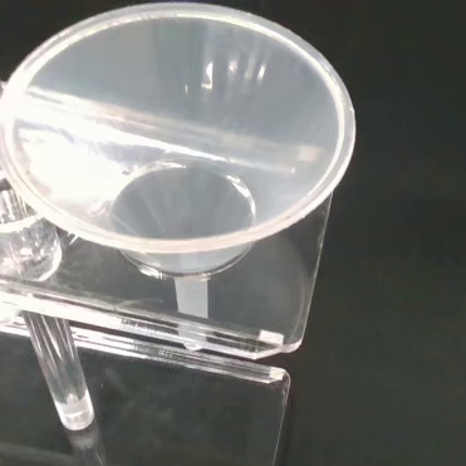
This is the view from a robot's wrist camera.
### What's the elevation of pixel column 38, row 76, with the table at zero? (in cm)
21.0 cm.

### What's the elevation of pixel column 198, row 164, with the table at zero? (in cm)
18.4 cm.

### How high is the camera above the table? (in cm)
35.6 cm.

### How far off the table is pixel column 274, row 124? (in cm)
20.2 cm.

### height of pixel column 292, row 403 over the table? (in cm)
0.0 cm.

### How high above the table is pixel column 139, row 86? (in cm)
19.8 cm.

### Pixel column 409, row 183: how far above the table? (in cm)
0.0 cm.

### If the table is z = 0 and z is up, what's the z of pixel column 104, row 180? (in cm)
18.4 cm.

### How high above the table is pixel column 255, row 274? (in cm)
17.7 cm.

